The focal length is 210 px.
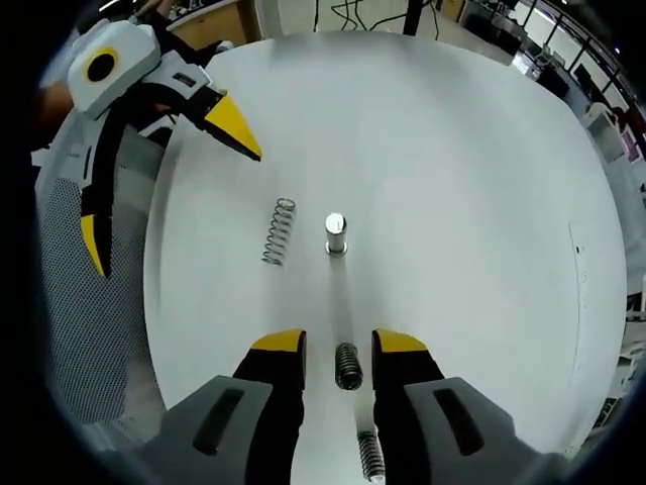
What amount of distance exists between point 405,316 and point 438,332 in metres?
0.034

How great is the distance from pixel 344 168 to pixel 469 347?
0.195 m

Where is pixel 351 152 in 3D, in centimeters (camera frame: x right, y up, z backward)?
(2.0, 8.2, -18.8)

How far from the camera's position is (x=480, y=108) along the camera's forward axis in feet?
0.698

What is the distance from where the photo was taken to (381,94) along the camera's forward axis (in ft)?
0.696

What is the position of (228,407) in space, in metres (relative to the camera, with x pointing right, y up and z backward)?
(-0.030, -0.050, -0.044)

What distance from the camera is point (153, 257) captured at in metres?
0.168

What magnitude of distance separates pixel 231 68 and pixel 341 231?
365 mm

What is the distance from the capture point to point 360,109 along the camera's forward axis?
20.4 centimetres

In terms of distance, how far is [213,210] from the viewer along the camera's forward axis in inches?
6.96

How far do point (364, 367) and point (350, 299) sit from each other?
5.5cm

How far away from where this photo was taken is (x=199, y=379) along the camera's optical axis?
13.6 centimetres

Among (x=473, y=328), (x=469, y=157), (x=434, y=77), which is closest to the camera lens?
(x=473, y=328)

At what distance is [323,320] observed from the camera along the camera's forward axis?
0.151 m

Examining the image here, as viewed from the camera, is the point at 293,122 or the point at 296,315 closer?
the point at 296,315

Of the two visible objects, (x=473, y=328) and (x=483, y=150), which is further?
(x=483, y=150)

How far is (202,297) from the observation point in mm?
157
